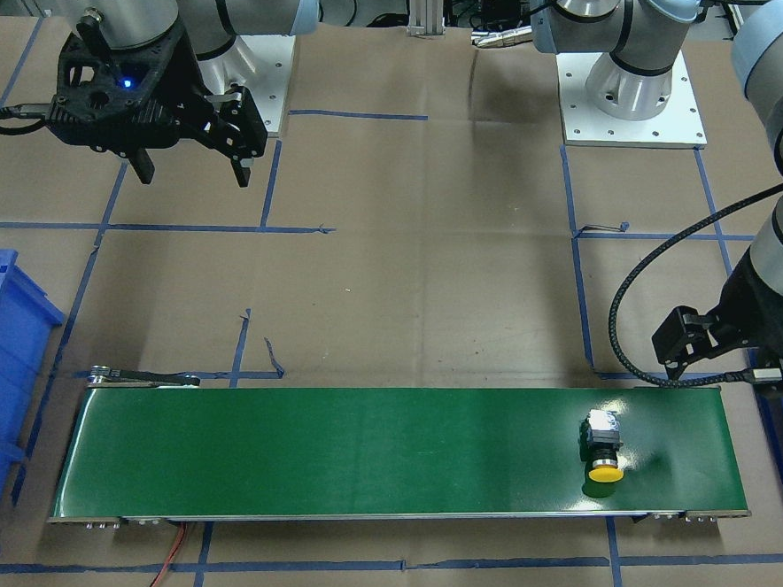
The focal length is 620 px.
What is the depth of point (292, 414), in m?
0.75
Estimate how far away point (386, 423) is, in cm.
74.9
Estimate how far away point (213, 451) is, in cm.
72.1
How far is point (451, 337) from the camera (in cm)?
88.6
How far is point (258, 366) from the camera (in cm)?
85.2
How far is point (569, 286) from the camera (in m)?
0.94
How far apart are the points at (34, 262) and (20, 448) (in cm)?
28.6
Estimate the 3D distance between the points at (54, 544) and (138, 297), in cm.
33.6
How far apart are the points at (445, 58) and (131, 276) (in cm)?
65.9
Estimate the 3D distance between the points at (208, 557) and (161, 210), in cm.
53.1
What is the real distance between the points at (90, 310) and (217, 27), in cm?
46.1
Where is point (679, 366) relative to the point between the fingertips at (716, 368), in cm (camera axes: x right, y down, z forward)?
-4.8, -0.7, -3.6
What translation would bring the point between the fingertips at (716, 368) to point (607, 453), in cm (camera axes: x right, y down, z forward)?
-8.0, 11.6, 11.8
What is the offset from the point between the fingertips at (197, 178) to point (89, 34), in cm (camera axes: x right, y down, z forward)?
0.1, -7.0, -17.3
